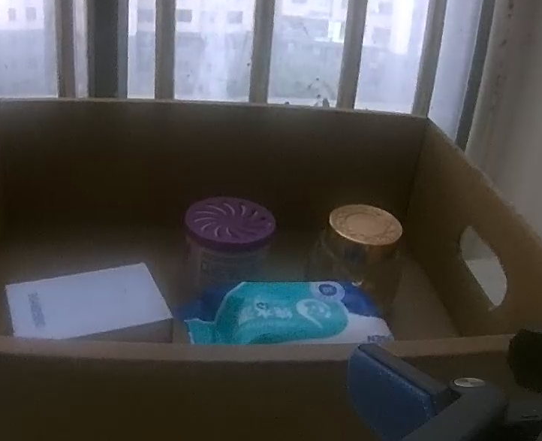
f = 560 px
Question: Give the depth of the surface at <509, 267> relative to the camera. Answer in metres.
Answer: 0.360 metres

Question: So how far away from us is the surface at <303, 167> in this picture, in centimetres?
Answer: 48.2 centimetres

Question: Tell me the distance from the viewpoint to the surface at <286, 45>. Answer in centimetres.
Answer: 69.5 centimetres

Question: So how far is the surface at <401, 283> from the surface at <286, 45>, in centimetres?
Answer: 36.7 centimetres

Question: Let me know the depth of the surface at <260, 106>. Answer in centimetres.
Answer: 45.0 centimetres

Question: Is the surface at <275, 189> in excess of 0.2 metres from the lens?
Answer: yes

